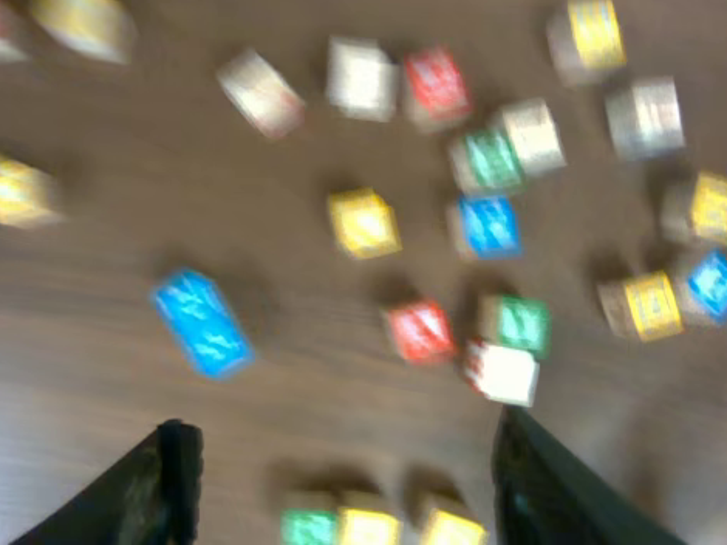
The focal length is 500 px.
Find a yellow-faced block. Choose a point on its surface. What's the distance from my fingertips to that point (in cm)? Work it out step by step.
Where the fingertips would meet: pixel (324, 445), depth ≈ 9.5 cm
Yellow-faced block: pixel (655, 310), depth ≈ 33.1 cm
Forward = object depth − fingertip depth = 33.1 − 9.5 = 23.6 cm
Right of the fingertips ≈ 21.7 cm
Down from the fingertips ≈ -0.5 cm
Straight-line distance = √(forward² + right² + down²) = √(23.6² + 21.7² + (-0.5)²) = 32.1 cm
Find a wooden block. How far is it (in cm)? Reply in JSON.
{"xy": [11, 197], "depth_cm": 31.5}
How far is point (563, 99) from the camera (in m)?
0.37
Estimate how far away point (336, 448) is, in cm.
34.6
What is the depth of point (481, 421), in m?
0.35
